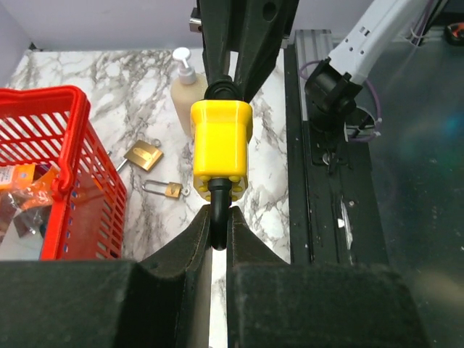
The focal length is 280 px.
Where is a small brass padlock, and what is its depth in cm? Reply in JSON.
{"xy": [175, 188], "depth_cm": 54.3}
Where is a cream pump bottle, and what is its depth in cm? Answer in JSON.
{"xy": [189, 87], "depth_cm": 50.0}
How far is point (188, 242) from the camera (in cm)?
9.5
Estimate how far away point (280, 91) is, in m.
0.654
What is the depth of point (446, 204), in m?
0.505
